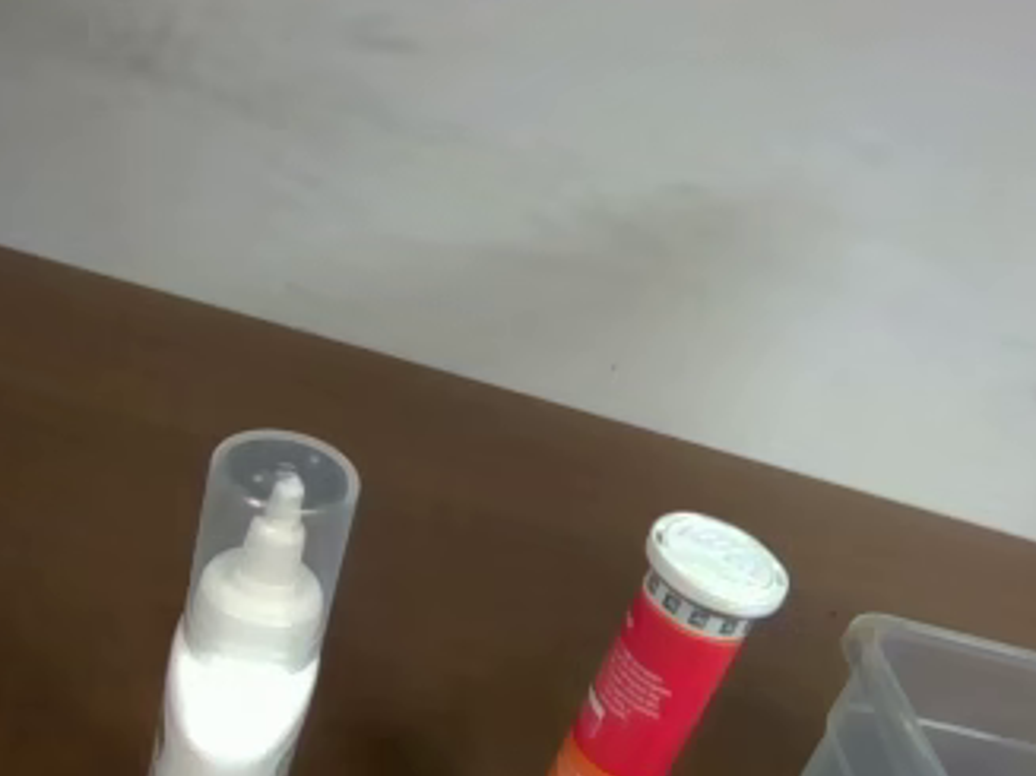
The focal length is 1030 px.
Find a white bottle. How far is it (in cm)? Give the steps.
Pixel: (286, 483)
Edge pixels: (166, 705), (296, 733)
Span in the image = √((296 - 166)² + (733 - 705)²) = 133 px
Physical span ≈ 2.6 cm
Depth = focal length · physical span / span in the image = 1030 · 2.6 / 133 = 20.1 cm
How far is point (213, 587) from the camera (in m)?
0.20
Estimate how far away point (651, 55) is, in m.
0.55
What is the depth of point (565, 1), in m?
0.53
